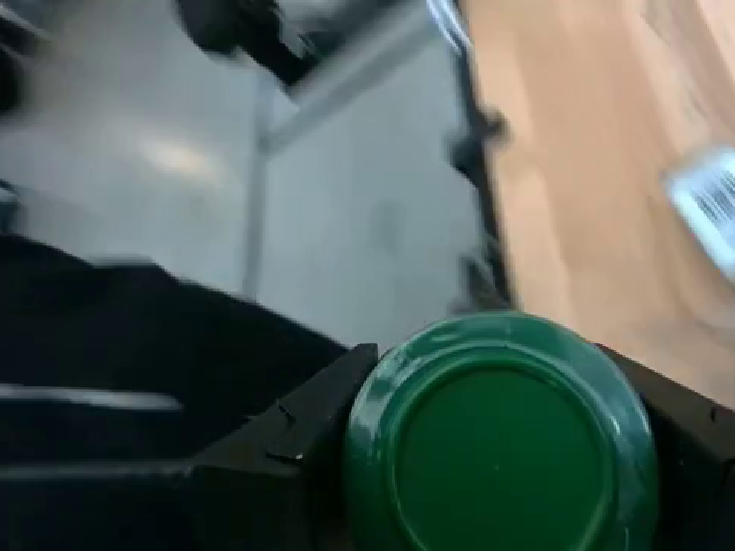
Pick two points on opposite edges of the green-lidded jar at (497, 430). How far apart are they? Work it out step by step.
Actual size ≈ 4.4 cm
Edges: (346, 430), (651, 430)
Size in pixels = 651 − 346 = 305 px
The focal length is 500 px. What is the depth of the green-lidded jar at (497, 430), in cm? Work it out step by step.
Distance from the camera = focal length × actual size ÷ size in pixels = 500 × 4.4 ÷ 305 = 7.2 cm
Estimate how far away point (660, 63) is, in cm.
36.1
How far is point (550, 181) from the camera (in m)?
0.40
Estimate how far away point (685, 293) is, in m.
0.31
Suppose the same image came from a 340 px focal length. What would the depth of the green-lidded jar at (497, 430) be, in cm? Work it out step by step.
Distance from the camera = focal length × actual size ÷ size in pixels = 340 × 4.4 ÷ 305 = 4.9 cm
